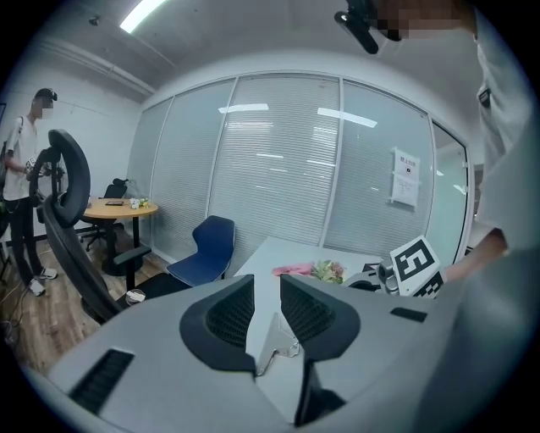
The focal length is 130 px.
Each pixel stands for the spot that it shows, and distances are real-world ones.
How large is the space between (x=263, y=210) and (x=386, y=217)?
1.072 m

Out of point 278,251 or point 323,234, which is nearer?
point 278,251

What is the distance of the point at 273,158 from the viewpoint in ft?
3.312

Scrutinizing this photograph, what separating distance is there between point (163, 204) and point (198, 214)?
0.632m

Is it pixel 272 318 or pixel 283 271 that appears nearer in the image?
pixel 272 318

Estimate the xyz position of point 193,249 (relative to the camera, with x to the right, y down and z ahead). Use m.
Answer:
(-0.878, 0.383, 1.321)

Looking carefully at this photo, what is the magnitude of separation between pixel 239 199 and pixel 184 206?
706 mm

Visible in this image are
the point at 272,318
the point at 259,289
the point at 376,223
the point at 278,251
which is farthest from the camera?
the point at 376,223

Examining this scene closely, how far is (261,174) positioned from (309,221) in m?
0.558

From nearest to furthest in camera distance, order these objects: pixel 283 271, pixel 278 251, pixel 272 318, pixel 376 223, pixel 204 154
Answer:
1. pixel 272 318
2. pixel 283 271
3. pixel 278 251
4. pixel 376 223
5. pixel 204 154

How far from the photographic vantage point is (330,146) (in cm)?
90.4

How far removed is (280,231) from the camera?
1066 millimetres

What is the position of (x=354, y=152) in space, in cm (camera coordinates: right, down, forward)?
(69.8, -53.1, 87.8)

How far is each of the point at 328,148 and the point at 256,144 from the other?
0.610m

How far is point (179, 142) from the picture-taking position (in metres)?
1.207

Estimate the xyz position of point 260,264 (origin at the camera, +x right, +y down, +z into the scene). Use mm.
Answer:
(-47, 232, 591)

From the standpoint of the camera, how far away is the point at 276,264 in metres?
0.616

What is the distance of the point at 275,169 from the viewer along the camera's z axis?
101.8cm

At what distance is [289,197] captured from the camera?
102.1cm

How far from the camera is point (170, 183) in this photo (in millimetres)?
1289

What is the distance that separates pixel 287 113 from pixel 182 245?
1.797m

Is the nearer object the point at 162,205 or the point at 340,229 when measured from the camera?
the point at 340,229

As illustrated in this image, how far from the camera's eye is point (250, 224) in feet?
3.654
